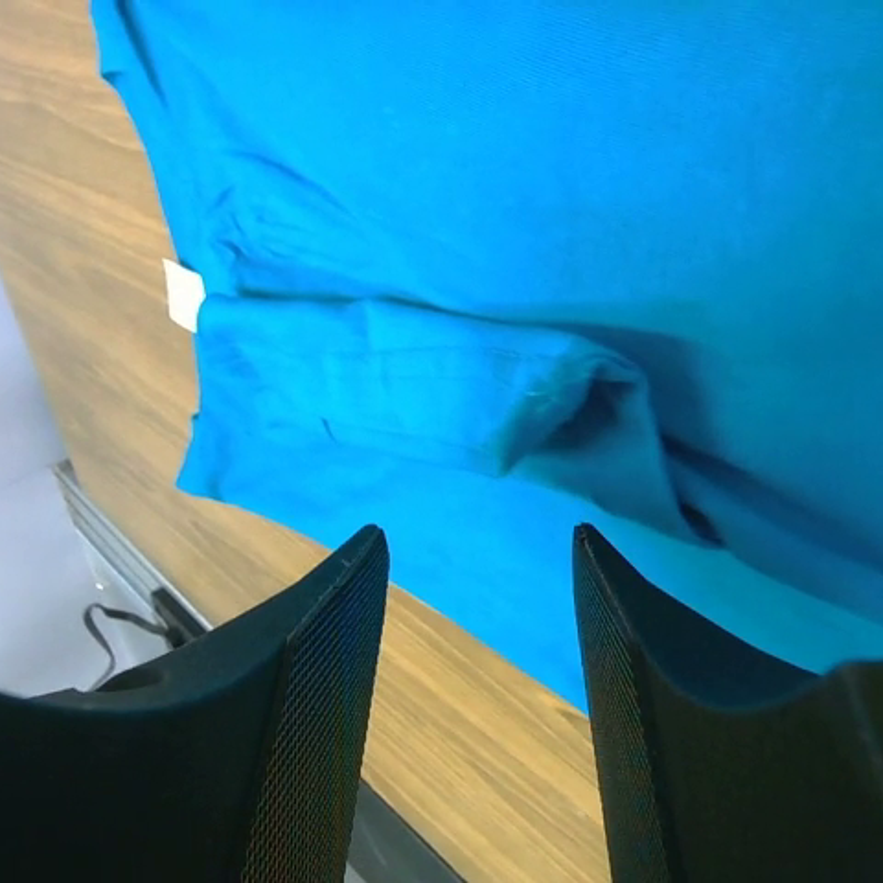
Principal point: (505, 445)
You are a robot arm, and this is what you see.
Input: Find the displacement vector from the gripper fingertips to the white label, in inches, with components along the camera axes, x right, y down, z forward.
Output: (-4.8, -3.3, 5.4)
